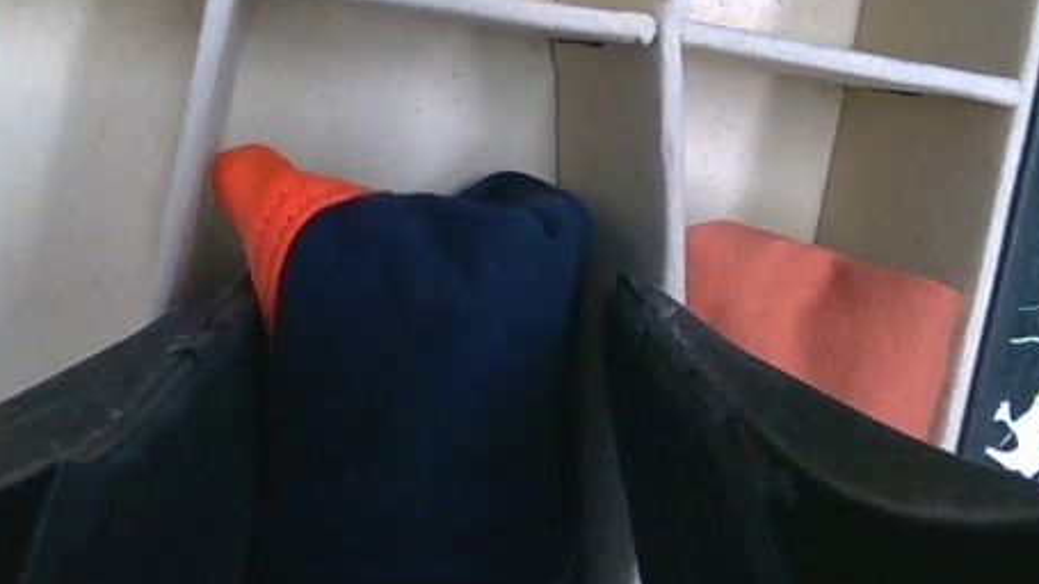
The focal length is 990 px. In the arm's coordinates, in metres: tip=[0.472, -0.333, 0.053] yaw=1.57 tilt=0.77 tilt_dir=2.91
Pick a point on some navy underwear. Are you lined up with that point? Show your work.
Navy underwear: pixel (428, 461)
Going straight down, the gripper lands at: (436, 279)
Offset right in the image ≈ -0.006 m
Offset up in the image ≈ -0.018 m
Image right, in the arm's axes = (cos(yaw), sin(yaw)) = (cos(1.57), sin(1.57)) = (0.001, 1.000)
Image up, in the arm's axes = (-sin(yaw), cos(yaw)) = (-1.000, 0.001)
Move = offset right × image right + offset up × image up = -0.006 × (0.001, 1.000) + (-0.018) × (-1.000, 0.001) = (0.018, -0.006) m
Goal = tip + move = (0.472, -0.333) + (0.018, -0.006) = (0.490, -0.339) m
Length of the move = √(0.018² + (-0.006)²) = 0.019 m
Lined up (within 0.02 m)? 0.019 < 0.02, so yes
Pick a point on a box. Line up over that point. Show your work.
Box: pixel (462, 10)
Going straight down, the gripper lands at: (436, 279)
Offset right in the image ≈ 0.001 m
Offset up in the image ≈ 0.040 m
Image right, in the arm's axes = (cos(yaw), sin(yaw)) = (cos(1.57), sin(1.57)) = (0.001, 1.000)
Image up, in the arm's axes = (-sin(yaw), cos(yaw)) = (-1.000, 0.001)
Move = offset right × image right + offset up × image up = 0.001 × (0.001, 1.000) + 0.040 × (-1.000, 0.001) = (-0.040, 0.001) m
Goal = tip + move = (0.472, -0.333) + (-0.040, 0.001) = (0.432, -0.332) m
Length of the move = √((-0.040)² + 0.001²) = 0.040 m
Lined up before moving (within 0.02 m)? 0.040 ≥ 0.02, so no
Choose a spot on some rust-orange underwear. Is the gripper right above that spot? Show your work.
Rust-orange underwear: pixel (827, 325)
Going straight down, the gripper lands at: (436, 279)
Offset right in the image ≈ 0.054 m
Offset up in the image ≈ -0.005 m
Image right, in the arm's axes = (cos(yaw), sin(yaw)) = (cos(1.57), sin(1.57)) = (0.001, 1.000)
Image up, in the arm's axes = (-sin(yaw), cos(yaw)) = (-1.000, 0.001)
Move = offset right × image right + offset up × image up = 0.054 × (0.001, 1.000) + (-0.005) × (-1.000, 0.001) = (0.005, 0.054) m
Goal = tip + move = (0.472, -0.333) + (0.005, 0.054) = (0.477, -0.279) m
Length of the move = √(0.005² + 0.054²) = 0.054 m
Lined up (within 0.02 m)? 0.054 ≥ 0.02, so no
